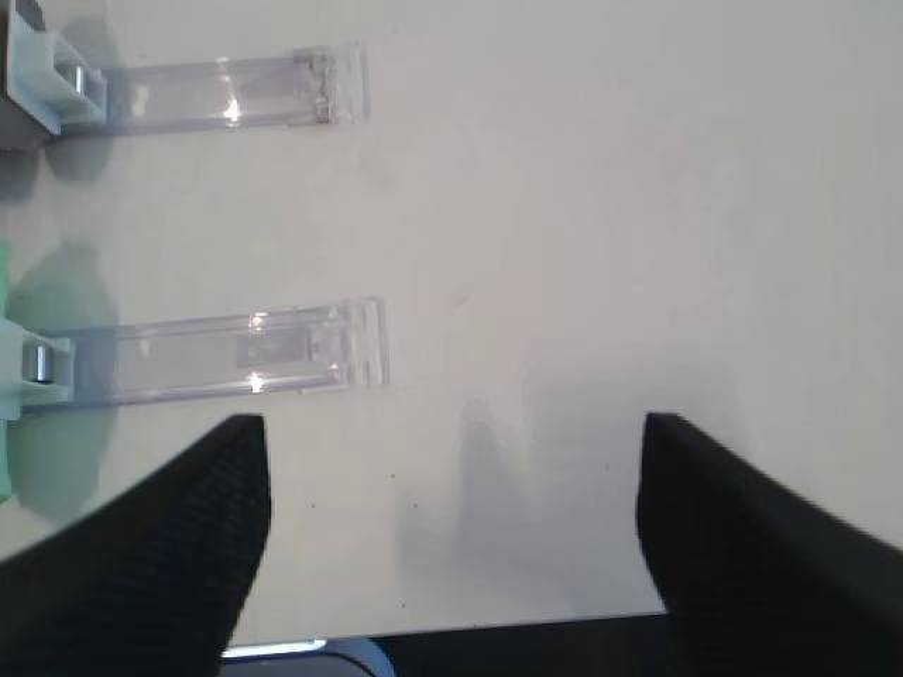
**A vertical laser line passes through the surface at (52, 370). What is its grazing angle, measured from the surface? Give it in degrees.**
2

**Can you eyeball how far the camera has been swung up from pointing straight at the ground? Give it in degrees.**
13

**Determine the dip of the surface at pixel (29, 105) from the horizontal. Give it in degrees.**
89

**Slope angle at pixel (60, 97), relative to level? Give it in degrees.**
89

